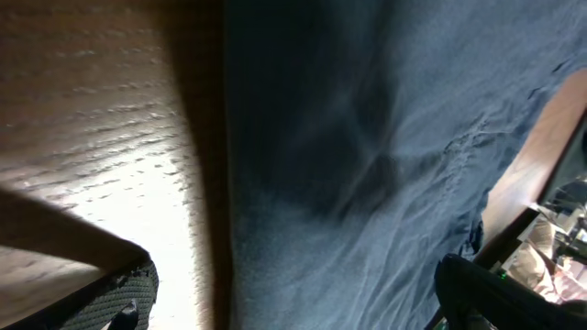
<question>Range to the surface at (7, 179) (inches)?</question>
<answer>about 3 in</answer>
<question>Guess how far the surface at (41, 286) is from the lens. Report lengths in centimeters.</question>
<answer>about 8 cm</answer>
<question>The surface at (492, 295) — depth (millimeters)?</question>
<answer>about 69 mm</answer>
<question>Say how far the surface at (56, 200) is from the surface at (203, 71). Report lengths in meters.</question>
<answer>about 0.05 m</answer>
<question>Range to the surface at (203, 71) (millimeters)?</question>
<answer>about 84 mm</answer>
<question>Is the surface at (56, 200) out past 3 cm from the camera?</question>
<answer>yes</answer>
